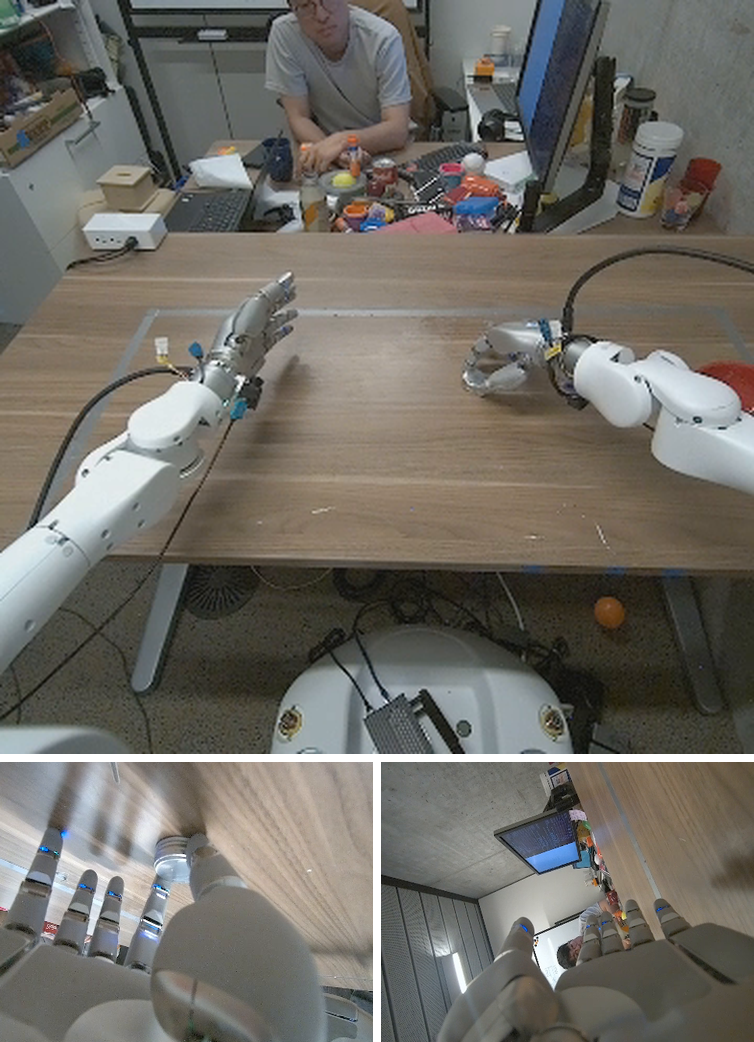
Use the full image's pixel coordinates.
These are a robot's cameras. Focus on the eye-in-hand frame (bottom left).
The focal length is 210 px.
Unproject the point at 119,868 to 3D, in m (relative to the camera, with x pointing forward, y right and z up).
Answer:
(0.163, -0.054, 0.025)

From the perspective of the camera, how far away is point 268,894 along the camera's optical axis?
187mm

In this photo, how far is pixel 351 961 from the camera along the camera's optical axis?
0.36 m

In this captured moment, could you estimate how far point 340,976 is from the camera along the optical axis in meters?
0.48

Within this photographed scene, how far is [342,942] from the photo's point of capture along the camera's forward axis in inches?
11.23

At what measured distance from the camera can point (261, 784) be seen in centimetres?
9.7

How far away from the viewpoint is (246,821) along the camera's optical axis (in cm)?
11.5

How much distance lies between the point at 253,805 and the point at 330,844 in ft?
0.17

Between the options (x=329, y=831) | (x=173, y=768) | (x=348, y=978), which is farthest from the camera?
(x=348, y=978)

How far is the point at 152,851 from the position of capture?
0.14 metres

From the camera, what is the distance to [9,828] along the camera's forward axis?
0.12 meters

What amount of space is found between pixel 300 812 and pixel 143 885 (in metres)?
0.12

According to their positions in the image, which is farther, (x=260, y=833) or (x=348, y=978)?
(x=348, y=978)

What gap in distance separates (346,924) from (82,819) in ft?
0.80

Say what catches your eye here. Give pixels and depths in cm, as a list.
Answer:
- bottle cap (171, 853): 12.6 cm

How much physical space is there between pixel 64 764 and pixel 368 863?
16.8 centimetres

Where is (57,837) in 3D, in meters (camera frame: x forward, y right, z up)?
(0.119, -0.080, 0.037)

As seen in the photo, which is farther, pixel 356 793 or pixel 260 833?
pixel 260 833
